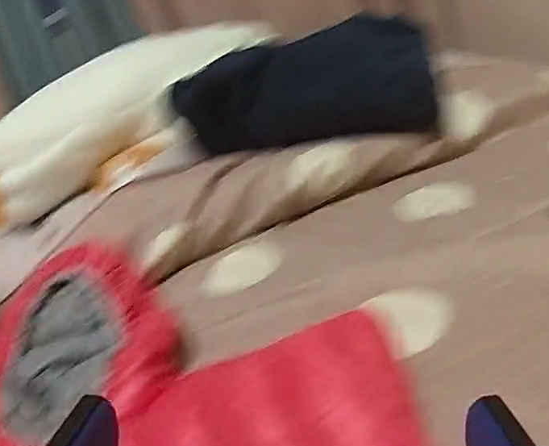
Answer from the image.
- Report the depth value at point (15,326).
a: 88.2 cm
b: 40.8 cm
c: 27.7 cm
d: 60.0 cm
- b
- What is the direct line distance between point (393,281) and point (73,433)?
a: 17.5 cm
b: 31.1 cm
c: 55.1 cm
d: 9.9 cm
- b
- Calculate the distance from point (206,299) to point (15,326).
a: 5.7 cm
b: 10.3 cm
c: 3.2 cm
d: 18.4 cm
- d
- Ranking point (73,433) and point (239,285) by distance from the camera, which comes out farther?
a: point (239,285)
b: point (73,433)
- a
